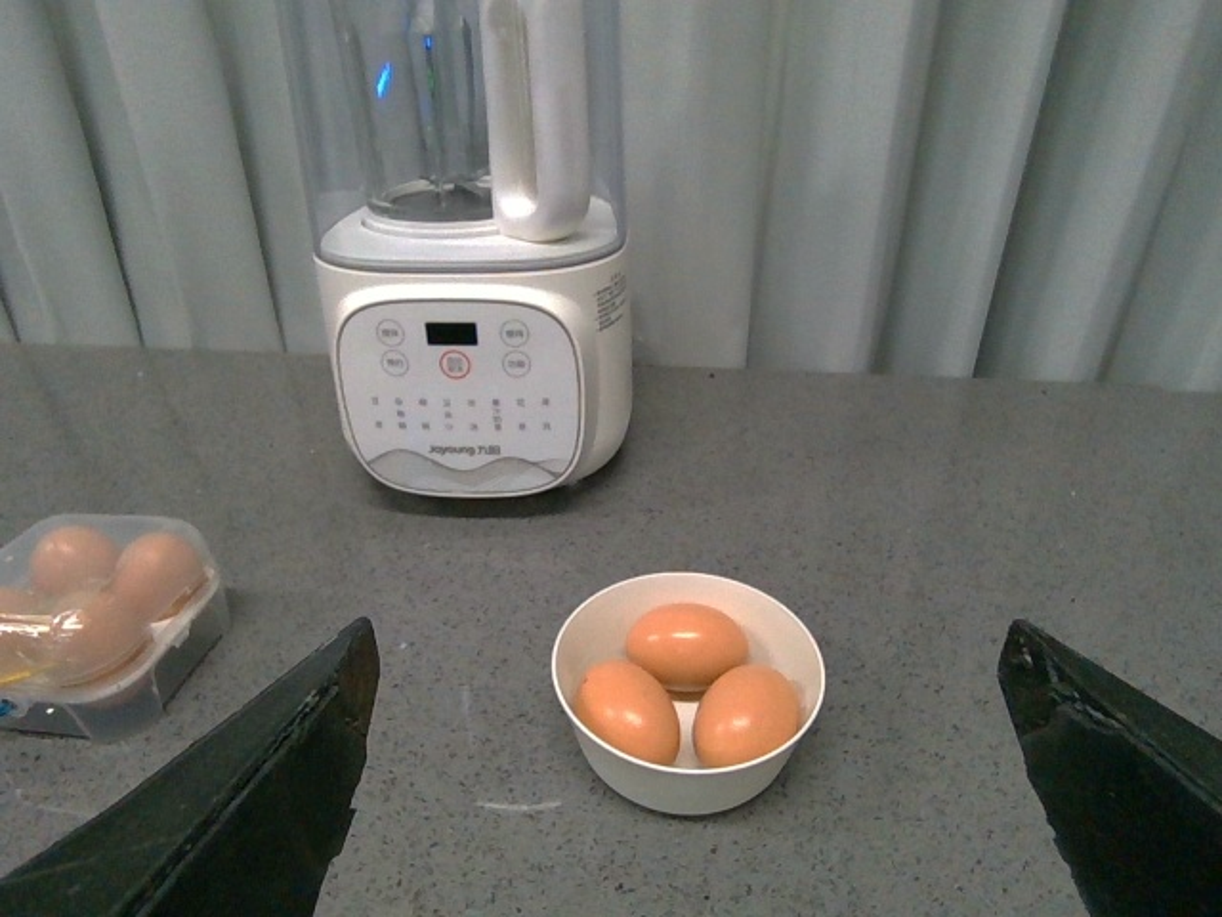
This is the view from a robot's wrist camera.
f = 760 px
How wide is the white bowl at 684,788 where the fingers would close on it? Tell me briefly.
Roughly 117 mm.
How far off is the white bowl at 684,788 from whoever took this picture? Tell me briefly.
298 mm.
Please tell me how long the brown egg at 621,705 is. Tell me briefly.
Roughly 49 mm.
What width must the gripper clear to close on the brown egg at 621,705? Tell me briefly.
Close to 33 mm.
